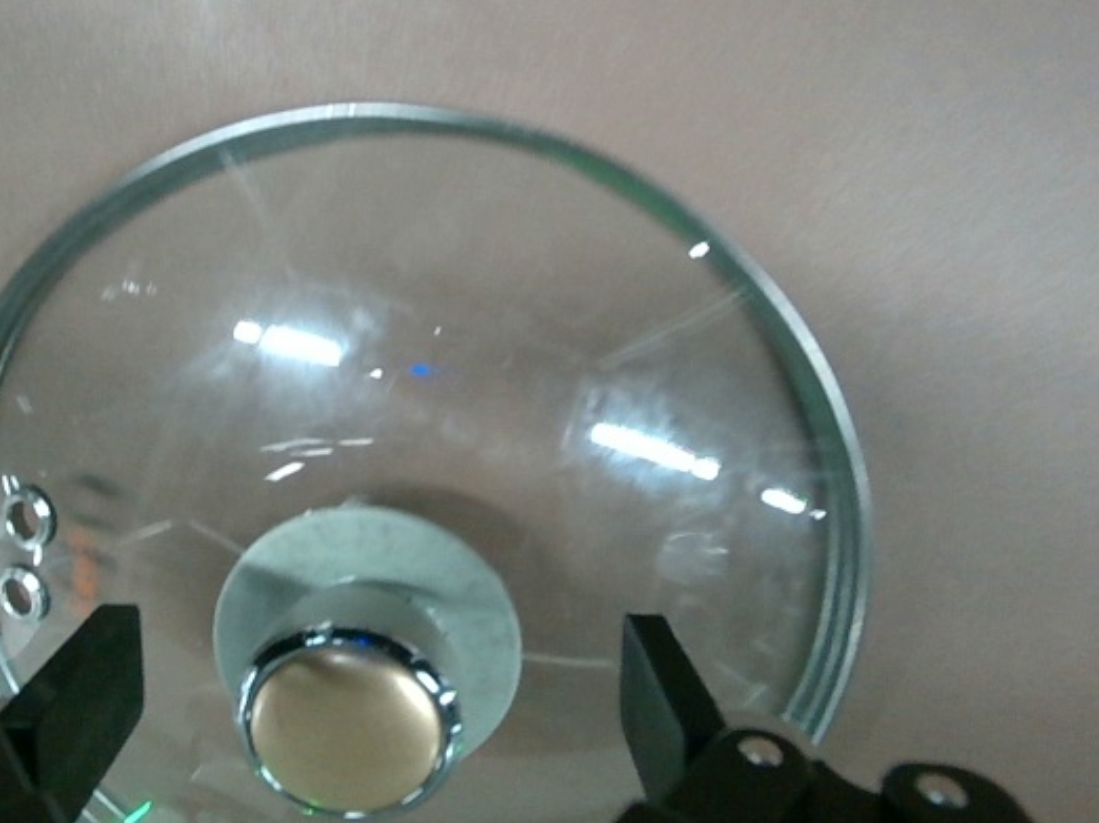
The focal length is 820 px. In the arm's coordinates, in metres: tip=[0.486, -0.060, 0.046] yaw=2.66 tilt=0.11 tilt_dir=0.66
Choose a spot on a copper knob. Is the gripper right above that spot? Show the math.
Copper knob: pixel (352, 723)
Where the gripper would land: (382, 656)
Gap right in the picture: about -0.006 m
Gap up in the picture: about -0.011 m
Picture right, in the arm's axes = (cos(yaw), sin(yaw)) = (cos(2.66), sin(2.66)) = (-0.886, 0.463)
Picture up, in the arm's axes = (-sin(yaw), cos(yaw)) = (-0.463, -0.886)
Move = gap right * picture right + gap up * picture up = -0.006 * (-0.886, 0.463) + (-0.011) * (-0.463, -0.886) = (0.010, 0.007) m
New position = tip + move = (0.486, -0.060) + (0.010, 0.007) = (0.496, -0.053) m
Length of the move = sqrt(0.010^2 + 0.007^2) = 0.012 m
Lined up (within 0.02 m)? 0.012 < 0.02, so yes
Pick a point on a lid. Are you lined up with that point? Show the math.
Lid: pixel (388, 316)
Where the gripper would land: (382, 656)
Gap right in the picture: about -0.002 m
Gap up in the picture: about 0.061 m
Picture right, in the arm's axes = (cos(yaw), sin(yaw)) = (cos(2.66), sin(2.66)) = (-0.886, 0.463)
Picture up, in the arm's axes = (-sin(yaw), cos(yaw)) = (-0.463, -0.886)
Move = gap right * picture right + gap up * picture up = -0.002 * (-0.886, 0.463) + 0.061 * (-0.463, -0.886) = (-0.026, -0.055) m
New position = tip + move = (0.486, -0.060) + (-0.026, -0.055) = (0.460, -0.115) m
Length of the move = sqrt((-0.026)^2 + (-0.055)^2) = 0.061 m
Lined up (within 0.02 m)? 0.061 >= 0.02, so no
